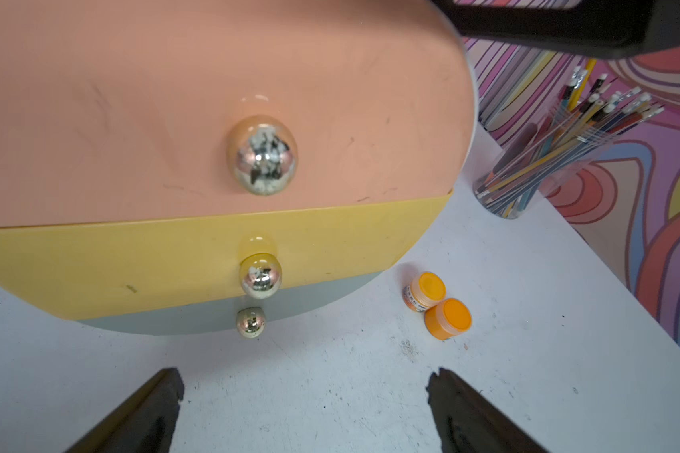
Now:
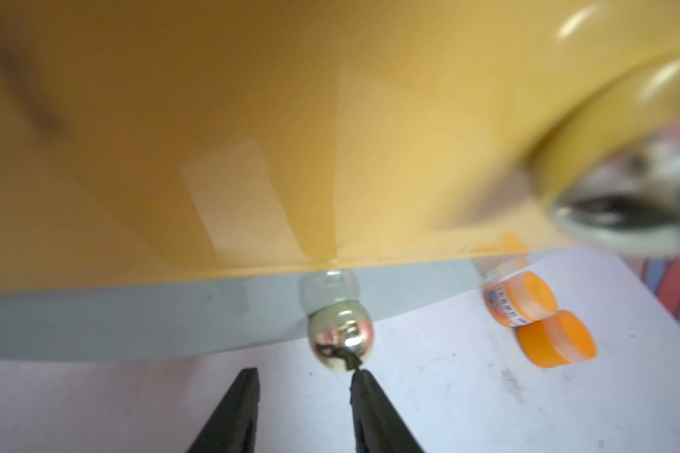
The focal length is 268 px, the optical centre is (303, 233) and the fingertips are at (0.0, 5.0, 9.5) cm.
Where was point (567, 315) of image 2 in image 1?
[453, 301]
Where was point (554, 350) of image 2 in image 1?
[440, 326]
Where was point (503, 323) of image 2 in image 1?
[413, 308]
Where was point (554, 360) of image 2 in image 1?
[442, 333]
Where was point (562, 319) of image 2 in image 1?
[447, 304]
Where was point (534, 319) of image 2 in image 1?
[428, 305]
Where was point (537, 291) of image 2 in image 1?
[428, 285]
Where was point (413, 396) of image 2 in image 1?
[324, 354]
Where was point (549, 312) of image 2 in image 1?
[436, 299]
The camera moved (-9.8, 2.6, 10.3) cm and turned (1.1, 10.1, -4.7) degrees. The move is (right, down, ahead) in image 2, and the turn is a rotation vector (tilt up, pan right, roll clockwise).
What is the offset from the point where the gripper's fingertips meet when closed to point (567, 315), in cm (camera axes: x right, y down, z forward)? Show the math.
Same point in image 1: (453, 301)
Lens distortion: small
Corrected for the turn = (453, 301) rotated by (-1.1, -10.1, 4.7) degrees = (391, 311)
Disparity in x = 391 - 567 = -176 px
Pixels from centre = 391 - 303 = 88 px
Depth = (focal length * move right - pixels from centre * move ahead) / disparity = (268 * (-9.8) - 88 * 10.3) / (-176) = (-2626.4 - 906.4) / (-176) = -3532.8 / (-176) = 20.1 cm
Right of the camera ≈ 19.9 cm
Down from the camera ≈ 5.8 cm
From the fingertips = (right, down, depth) - fingertips = (19.9, 5.8, 20.1) - (0.0, 5.0, 9.5) = (19.9, 0.8, 10.6) cm
Between the fingers? no
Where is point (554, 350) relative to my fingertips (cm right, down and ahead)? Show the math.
Same point in image 1: (440, 326)
Lens distortion: small
Corrected for the turn = (440, 326) rotated by (-1.1, -10.1, 4.7) degrees = (378, 334)
Disparity in x = 378 - 554 = -176 px
Pixels from centre = 378 - 303 = 75 px
Depth = (focal length * move right - pixels from centre * move ahead) / disparity = (268 * (-9.8) - 75 * 10.3) / (-176) = (-2626.4 - 772.5) / (-176) = -3398.9 / (-176) = 19.3 cm
Right of the camera ≈ 18.1 cm
Down from the camera ≈ 7.9 cm
From the fingertips = (right, down, depth) - fingertips = (18.1, 7.9, 19.3) - (0.0, 5.0, 9.5) = (18.1, 2.9, 9.8) cm
Between the fingers? no
